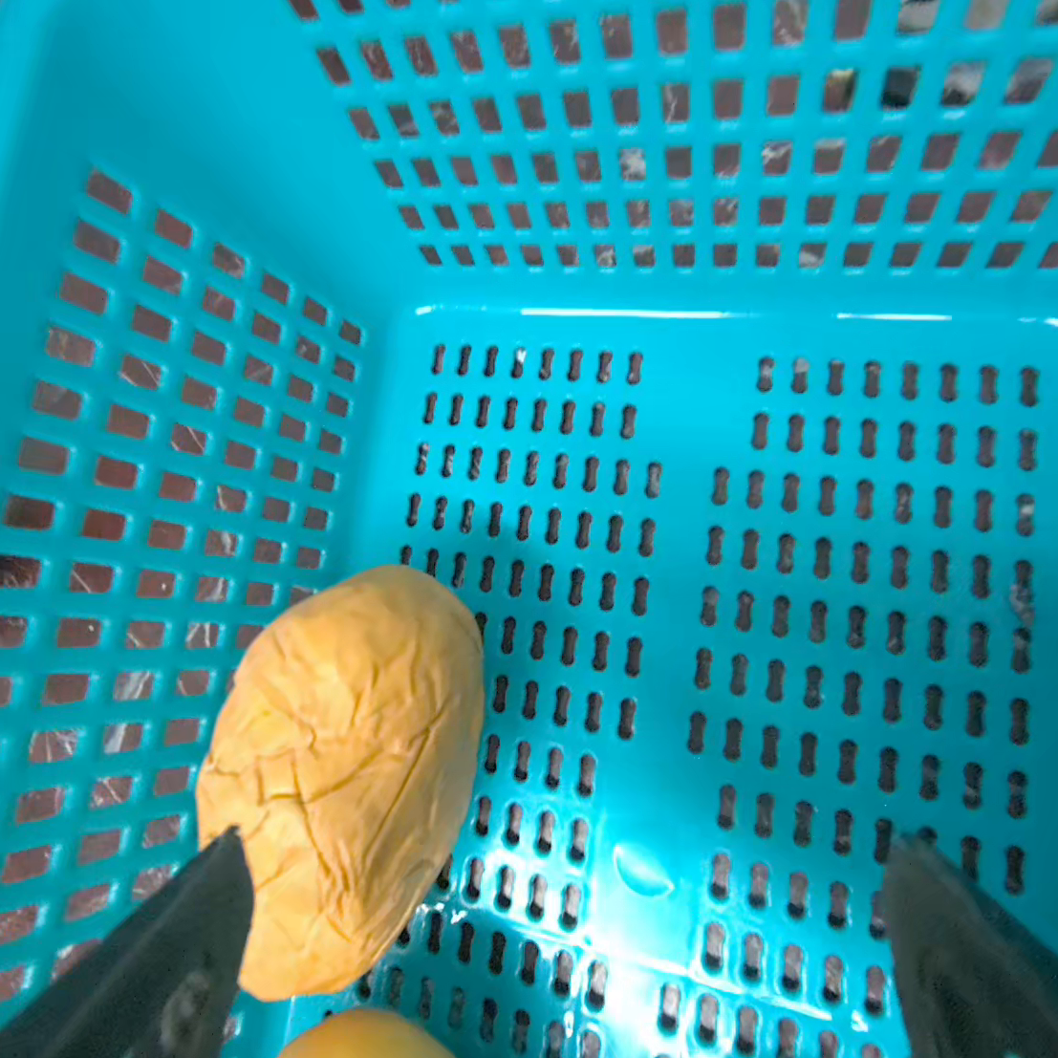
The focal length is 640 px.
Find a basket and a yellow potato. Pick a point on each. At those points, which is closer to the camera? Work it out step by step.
Basket: at (874, 319), depth ≈ 17.2 cm
Yellow potato: at (338, 773), depth ≈ 13.2 cm
Compare the depths: 13.2 < 17.2
Answer: yellow potato
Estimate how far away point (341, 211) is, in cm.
17.4
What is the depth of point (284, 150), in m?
0.157
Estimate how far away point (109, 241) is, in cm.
13.6
